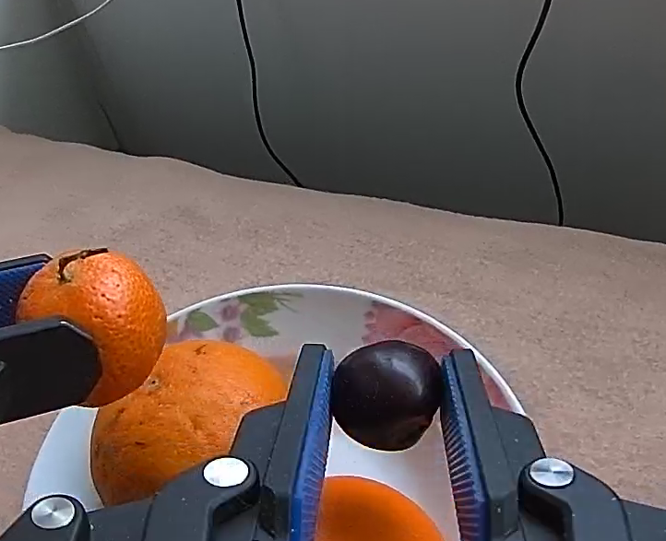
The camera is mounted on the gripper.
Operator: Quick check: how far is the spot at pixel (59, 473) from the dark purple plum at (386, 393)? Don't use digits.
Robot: fifteen centimetres
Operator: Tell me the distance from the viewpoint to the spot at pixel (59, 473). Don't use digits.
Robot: nineteen centimetres
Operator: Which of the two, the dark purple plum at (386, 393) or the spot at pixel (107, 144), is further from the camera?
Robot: the spot at pixel (107, 144)
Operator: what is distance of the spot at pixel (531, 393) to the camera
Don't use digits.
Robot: twenty centimetres
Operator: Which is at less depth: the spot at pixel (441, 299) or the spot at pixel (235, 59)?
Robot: the spot at pixel (441, 299)
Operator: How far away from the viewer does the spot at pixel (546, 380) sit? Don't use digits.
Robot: twenty centimetres
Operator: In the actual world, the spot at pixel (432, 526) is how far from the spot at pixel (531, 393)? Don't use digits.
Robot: nine centimetres
